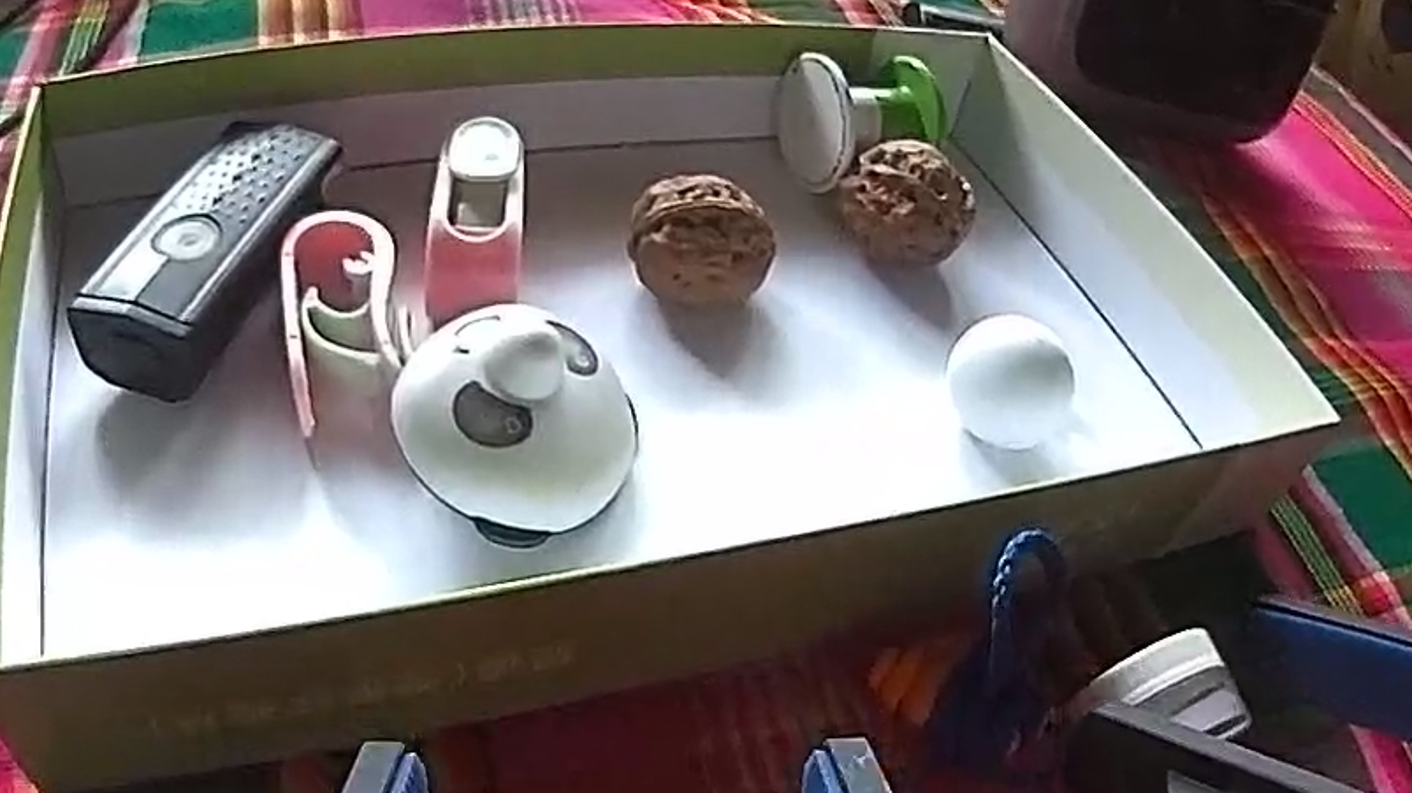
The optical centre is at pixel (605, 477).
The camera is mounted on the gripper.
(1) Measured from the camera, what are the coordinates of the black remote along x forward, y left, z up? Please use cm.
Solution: (17.6, 7.6, 3.6)
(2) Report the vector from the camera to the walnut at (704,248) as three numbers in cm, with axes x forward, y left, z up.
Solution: (20.7, -1.8, 4.8)
